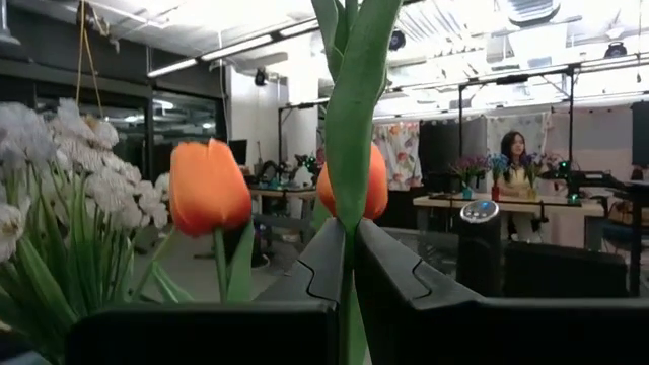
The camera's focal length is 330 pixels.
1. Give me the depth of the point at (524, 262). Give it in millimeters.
2031
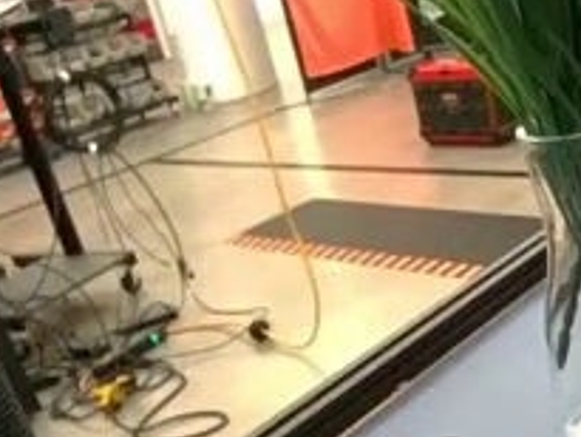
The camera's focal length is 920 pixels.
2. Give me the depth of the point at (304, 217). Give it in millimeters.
3852
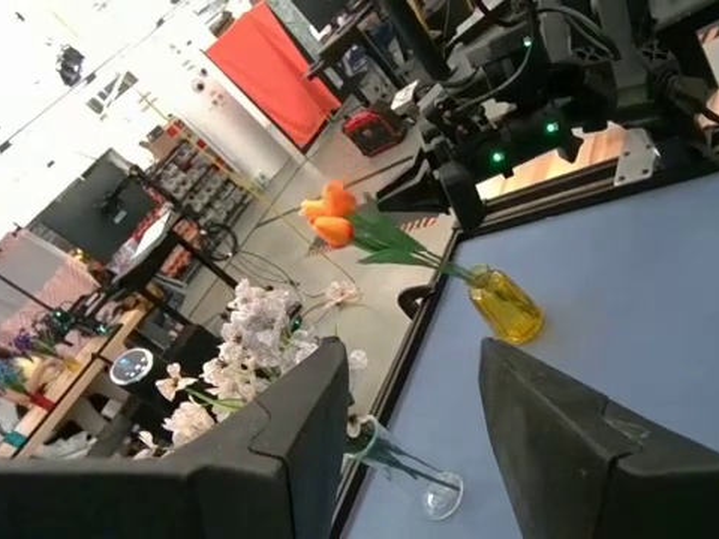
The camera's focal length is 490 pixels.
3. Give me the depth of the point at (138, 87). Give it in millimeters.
5225
